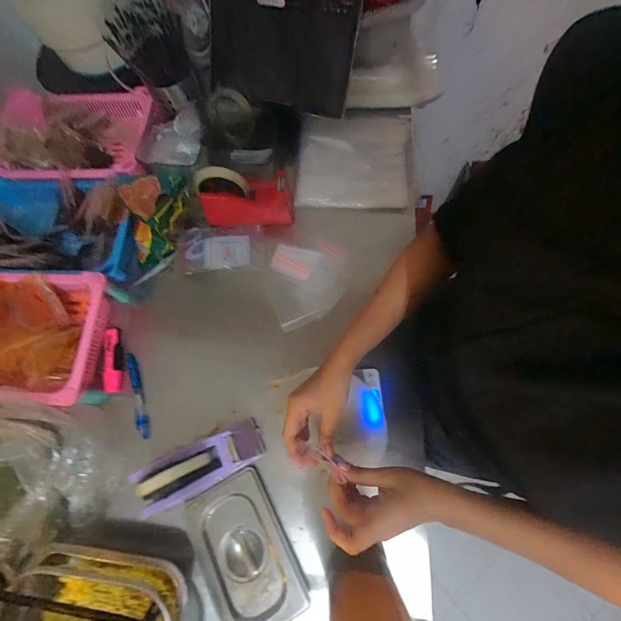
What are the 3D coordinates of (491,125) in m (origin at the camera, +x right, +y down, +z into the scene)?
(0.508, -0.520, 0.871)

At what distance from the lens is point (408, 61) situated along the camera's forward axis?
1.802 feet

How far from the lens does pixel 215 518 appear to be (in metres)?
0.420

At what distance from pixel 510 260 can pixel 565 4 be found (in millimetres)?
729

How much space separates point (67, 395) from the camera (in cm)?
43.2

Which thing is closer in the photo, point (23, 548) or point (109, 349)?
point (23, 548)

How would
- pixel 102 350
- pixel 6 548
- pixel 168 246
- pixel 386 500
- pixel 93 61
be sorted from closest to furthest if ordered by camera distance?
pixel 386 500 < pixel 6 548 < pixel 102 350 < pixel 168 246 < pixel 93 61

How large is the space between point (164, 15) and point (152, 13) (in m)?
0.034

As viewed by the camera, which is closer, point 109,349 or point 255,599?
point 255,599

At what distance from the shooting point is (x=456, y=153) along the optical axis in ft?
3.056

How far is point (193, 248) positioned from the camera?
1.807ft

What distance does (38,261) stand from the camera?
51.0cm

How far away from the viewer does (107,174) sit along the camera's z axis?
0.561 m

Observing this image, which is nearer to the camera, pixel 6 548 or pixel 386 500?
pixel 386 500

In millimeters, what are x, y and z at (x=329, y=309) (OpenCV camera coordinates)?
(30, -1, 497)

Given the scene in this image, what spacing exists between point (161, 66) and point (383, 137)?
487 mm

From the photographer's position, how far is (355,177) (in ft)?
1.875

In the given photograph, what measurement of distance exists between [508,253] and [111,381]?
570 millimetres

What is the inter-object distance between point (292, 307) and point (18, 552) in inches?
17.94

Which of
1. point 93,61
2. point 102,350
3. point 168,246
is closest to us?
point 102,350

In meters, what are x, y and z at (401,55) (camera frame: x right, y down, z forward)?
(0.156, -0.435, 0.530)

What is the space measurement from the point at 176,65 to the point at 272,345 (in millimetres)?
585

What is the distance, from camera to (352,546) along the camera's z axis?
27.3 cm
